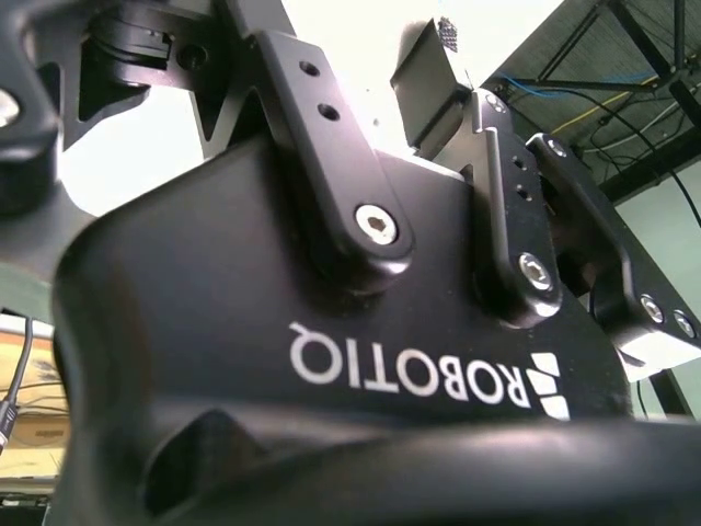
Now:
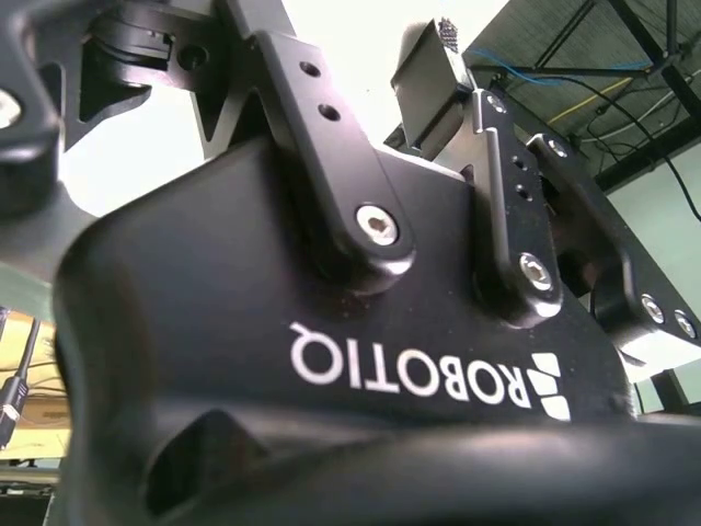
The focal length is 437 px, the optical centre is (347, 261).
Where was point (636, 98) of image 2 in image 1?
[640, 108]
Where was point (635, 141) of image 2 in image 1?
[638, 152]
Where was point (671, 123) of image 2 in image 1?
[675, 133]
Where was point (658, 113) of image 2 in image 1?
[662, 124]
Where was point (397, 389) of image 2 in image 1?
moved
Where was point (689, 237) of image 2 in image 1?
[694, 250]
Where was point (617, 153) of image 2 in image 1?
[619, 164]
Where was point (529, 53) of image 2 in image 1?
[532, 64]
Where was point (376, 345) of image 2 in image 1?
moved
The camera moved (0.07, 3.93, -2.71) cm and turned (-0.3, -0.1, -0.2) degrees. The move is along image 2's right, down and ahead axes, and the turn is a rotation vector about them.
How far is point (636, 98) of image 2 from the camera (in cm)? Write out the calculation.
Match in image 1: (640, 108)
Lens distortion: small
With the camera's turn undone = (640, 108) rotated by (0.3, 0.1, 0.2) degrees = (642, 106)
Disparity in y = 106 - 98 = 8 px, too small to triangulate
Depth ≈ 137.7 cm
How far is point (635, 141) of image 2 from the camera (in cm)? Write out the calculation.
Match in image 1: (638, 152)
Lens distortion: small
With the camera's turn undone = (638, 152) rotated by (0.3, 0.1, 0.2) degrees = (640, 150)
Disparity in y = 150 - 141 = 9 px, too small to triangulate
Depth ≈ 151.7 cm
